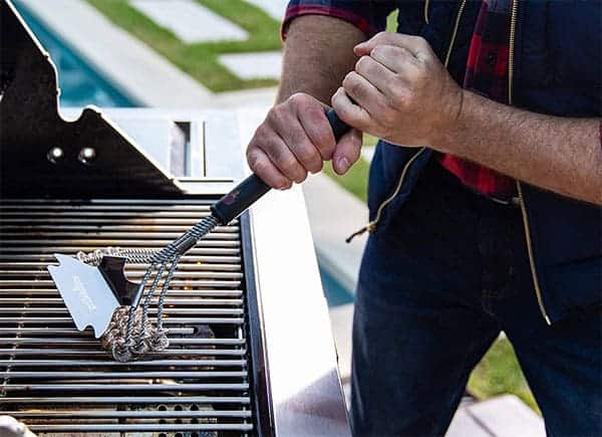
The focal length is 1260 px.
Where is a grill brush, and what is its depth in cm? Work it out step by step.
Position in the image: (129, 299)
Endpoints: (78, 326), (340, 122)
Apparent size = √((340 − 78)² + (326 − 122)²) = 332 px
Actual size ≈ 38.0 cm
Depth = focal length × actual size ÷ apparent size = 1260 × 38.0 ÷ 332 = 144.2 cm
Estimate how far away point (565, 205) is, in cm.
160.7
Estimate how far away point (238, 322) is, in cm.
142.7
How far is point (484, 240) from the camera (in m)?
1.690
